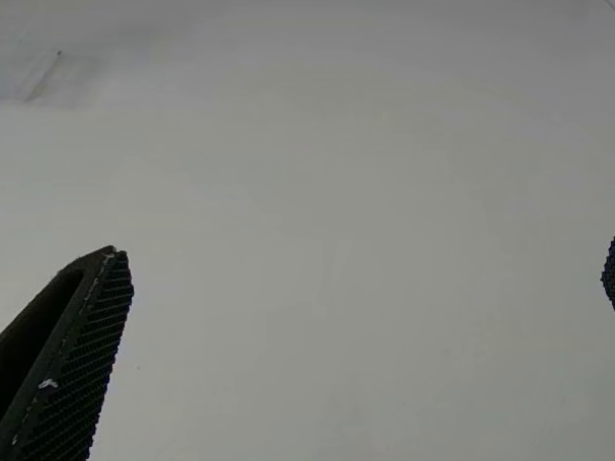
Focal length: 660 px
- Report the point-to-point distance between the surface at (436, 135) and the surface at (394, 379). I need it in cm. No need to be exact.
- about 22 cm
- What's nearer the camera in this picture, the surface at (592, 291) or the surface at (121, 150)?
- the surface at (592, 291)
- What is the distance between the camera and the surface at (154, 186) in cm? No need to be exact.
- about 42 cm
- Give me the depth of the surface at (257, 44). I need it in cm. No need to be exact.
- about 59 cm
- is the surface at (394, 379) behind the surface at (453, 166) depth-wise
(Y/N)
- N
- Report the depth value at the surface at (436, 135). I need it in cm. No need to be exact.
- about 46 cm
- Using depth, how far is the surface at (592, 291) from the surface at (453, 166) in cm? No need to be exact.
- about 13 cm
